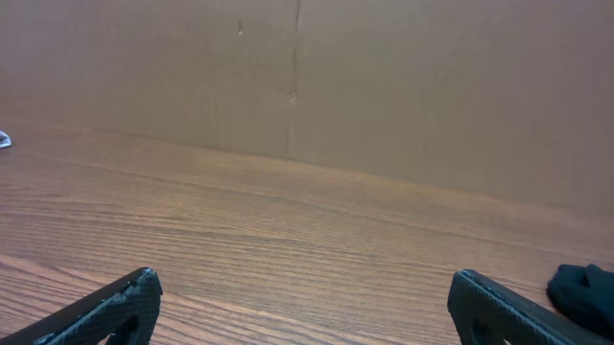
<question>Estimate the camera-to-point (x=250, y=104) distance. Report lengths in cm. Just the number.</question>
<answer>60.0</answer>
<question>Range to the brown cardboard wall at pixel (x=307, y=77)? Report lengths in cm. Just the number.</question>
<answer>56.0</answer>
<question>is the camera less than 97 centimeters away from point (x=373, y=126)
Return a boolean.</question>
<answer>true</answer>
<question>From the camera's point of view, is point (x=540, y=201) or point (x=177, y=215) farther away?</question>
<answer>point (x=540, y=201)</answer>
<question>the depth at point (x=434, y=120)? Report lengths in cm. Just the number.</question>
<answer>55.7</answer>
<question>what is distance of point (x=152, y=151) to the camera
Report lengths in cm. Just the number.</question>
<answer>60.3</answer>
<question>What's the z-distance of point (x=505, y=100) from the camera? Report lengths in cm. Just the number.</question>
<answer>52.4</answer>
